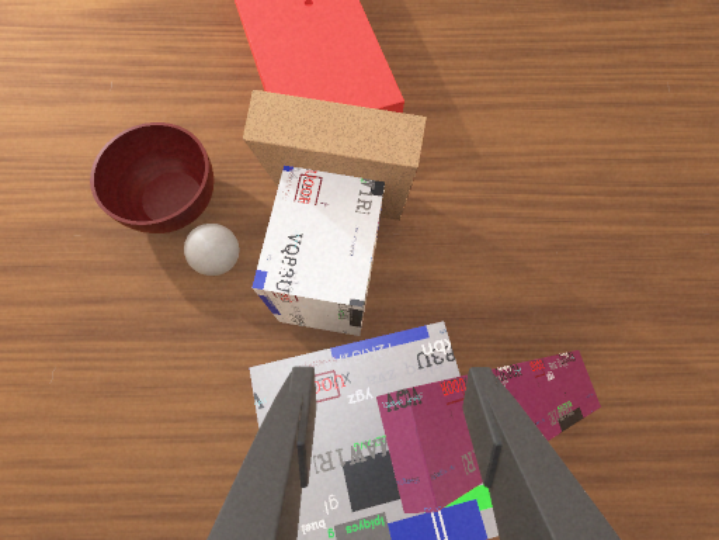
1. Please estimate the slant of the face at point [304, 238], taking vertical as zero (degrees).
90 degrees
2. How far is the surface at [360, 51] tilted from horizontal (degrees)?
0 degrees
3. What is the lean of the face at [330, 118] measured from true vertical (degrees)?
77 degrees
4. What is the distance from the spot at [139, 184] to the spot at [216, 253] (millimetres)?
109 mm
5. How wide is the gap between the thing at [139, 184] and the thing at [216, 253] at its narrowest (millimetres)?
8 mm
